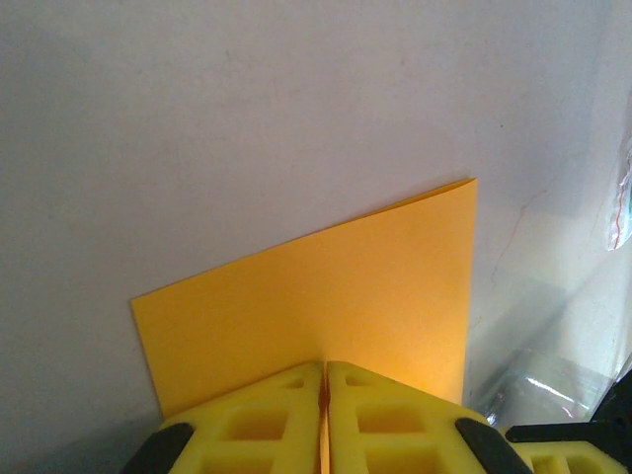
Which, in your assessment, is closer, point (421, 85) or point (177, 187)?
point (177, 187)

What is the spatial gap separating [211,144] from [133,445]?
5.3 centimetres

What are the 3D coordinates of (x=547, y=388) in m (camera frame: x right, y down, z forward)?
(0.143, 0.094, 0.238)

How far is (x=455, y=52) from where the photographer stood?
0.10 metres

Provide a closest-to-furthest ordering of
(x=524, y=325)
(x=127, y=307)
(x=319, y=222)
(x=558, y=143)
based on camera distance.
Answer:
(x=127, y=307) → (x=319, y=222) → (x=558, y=143) → (x=524, y=325)

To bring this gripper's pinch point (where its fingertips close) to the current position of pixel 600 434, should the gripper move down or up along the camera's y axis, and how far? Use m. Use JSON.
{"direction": "down", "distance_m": 0.034}

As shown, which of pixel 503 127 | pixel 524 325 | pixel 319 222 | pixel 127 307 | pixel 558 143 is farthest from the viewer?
pixel 524 325

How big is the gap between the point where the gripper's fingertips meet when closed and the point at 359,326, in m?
0.02

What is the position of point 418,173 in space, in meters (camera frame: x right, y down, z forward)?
(0.026, -0.016, 0.100)

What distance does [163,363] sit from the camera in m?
0.07

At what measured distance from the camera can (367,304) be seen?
9.9cm

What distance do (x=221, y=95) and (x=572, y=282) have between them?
0.749 ft

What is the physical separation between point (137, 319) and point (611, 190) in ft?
0.85

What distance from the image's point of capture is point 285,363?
3.37 inches

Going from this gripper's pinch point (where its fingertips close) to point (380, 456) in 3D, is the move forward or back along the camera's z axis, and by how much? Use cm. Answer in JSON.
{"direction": "back", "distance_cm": 3.5}

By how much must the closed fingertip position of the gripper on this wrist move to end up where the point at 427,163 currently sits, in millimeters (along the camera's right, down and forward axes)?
(27, -54, 8)

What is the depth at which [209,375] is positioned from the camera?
0.07 metres

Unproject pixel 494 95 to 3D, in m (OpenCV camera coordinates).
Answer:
(0.053, -0.042, 0.115)

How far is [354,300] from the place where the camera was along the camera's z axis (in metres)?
0.10

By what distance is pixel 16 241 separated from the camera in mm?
49

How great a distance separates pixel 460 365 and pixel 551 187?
0.276ft

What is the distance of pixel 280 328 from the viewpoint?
82 mm

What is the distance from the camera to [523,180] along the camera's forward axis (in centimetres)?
14.2

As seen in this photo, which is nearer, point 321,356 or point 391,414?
point 391,414

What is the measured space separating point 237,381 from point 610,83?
20.9 cm

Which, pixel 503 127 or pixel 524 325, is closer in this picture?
pixel 503 127

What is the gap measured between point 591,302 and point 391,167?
0.24 m
